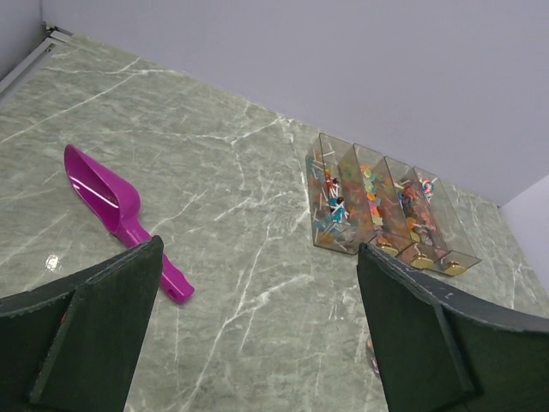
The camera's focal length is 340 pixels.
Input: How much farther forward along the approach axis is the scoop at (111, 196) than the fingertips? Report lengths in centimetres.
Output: Around 17.4 centimetres to go.
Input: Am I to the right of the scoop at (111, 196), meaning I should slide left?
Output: yes
